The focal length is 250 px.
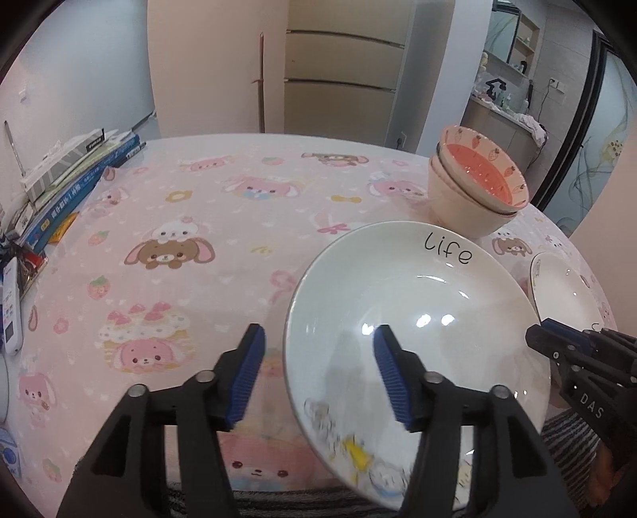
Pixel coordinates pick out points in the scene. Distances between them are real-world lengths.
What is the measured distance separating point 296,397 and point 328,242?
6.09 inches

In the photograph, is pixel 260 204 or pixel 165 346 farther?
pixel 260 204

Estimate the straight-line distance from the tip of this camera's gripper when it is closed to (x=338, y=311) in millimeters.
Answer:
23

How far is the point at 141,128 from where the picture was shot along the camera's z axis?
2.288 m

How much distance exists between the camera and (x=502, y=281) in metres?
0.169

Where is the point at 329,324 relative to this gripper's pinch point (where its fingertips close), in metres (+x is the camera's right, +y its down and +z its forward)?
(0.007, -0.001, 0.010)

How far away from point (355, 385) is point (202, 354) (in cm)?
10.4

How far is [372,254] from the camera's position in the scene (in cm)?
17.2

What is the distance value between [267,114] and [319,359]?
4.651 ft

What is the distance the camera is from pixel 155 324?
15.5cm

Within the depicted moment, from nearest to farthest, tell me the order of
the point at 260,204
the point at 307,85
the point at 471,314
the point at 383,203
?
the point at 471,314 → the point at 260,204 → the point at 383,203 → the point at 307,85

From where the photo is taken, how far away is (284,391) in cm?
13.9

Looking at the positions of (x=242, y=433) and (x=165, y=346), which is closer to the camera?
(x=242, y=433)

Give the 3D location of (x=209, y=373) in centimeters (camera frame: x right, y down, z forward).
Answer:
(-3.8, 3.8, 7.4)

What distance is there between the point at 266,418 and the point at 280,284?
0.334 feet

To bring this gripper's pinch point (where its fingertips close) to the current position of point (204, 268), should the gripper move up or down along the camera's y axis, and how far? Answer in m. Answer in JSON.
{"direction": "up", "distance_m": 0.033}

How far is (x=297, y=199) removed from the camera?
0.262m

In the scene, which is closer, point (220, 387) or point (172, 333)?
point (220, 387)

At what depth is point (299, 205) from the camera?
0.838ft

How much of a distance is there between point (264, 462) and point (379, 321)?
0.396 ft

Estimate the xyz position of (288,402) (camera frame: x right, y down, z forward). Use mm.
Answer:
(-18, 85, 135)

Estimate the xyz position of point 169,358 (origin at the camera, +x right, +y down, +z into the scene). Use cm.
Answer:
(-10.5, 6.5, 14.1)

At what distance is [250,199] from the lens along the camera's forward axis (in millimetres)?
256

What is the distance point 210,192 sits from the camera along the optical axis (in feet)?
0.850

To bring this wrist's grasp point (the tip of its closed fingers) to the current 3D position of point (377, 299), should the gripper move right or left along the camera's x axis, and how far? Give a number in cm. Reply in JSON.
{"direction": "right", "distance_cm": 4.3}

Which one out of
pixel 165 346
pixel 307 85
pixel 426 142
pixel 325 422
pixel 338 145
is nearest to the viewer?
pixel 325 422

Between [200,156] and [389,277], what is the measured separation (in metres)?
0.324
